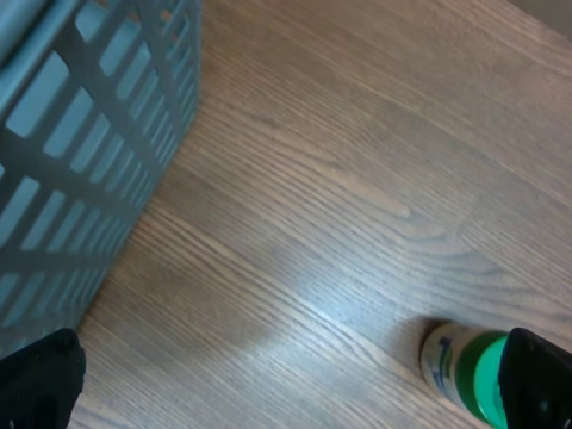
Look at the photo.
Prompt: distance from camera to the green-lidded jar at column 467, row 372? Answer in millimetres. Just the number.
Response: 265

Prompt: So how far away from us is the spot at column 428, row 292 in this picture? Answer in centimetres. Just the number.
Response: 35.3

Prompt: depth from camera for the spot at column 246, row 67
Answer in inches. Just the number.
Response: 14.6

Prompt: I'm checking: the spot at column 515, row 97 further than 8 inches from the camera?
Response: yes

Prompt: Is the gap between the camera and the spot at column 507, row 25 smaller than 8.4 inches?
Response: no

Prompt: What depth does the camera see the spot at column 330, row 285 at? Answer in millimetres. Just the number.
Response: 345

